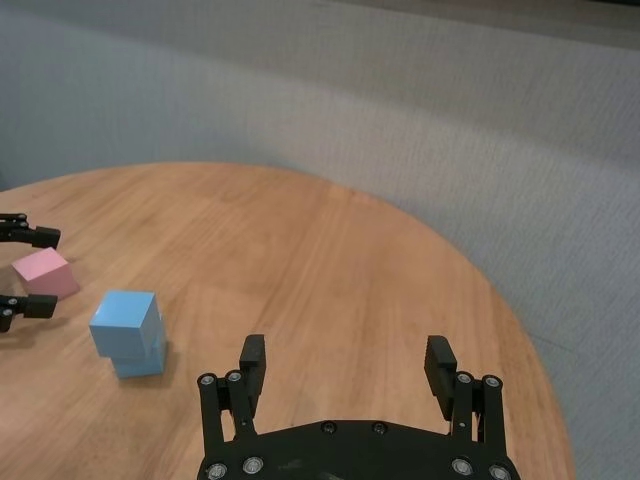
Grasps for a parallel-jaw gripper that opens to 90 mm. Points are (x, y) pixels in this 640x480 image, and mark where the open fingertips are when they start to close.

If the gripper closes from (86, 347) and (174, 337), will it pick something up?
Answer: Yes

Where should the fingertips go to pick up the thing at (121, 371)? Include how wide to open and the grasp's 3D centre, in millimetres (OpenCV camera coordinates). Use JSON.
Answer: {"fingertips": [[73, 336], [191, 344]], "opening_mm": 79, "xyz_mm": [-124, 65, 261]}

